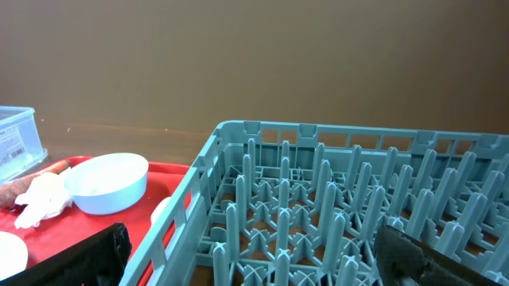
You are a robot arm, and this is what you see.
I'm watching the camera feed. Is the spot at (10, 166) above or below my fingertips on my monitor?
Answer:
above
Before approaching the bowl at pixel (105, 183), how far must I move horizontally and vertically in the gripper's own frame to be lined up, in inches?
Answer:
left: 9.5 in and down: 6.5 in
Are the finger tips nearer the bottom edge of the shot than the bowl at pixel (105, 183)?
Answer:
yes
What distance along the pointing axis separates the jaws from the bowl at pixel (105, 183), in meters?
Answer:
around 0.280 m
